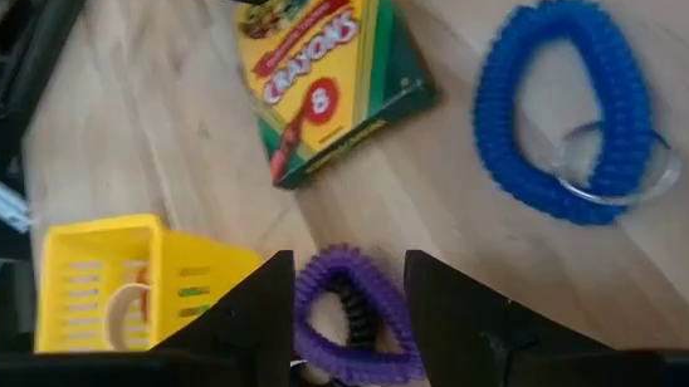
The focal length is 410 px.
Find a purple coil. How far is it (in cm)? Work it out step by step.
Pixel: (356, 366)
Edges: (328, 249), (367, 384)
Size in the image = sqrt((367 - 328)**2 + (384 - 249)**2) = 141 px
Physical size ~ 4.5 cm
Depth = focal length * physical size / size in the image = 410 * 4.5 / 141 = 13.1 cm
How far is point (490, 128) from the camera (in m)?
0.12
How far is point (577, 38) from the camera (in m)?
0.11
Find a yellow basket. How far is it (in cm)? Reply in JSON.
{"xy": [107, 251], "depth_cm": 21.0}
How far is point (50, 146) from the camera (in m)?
0.39
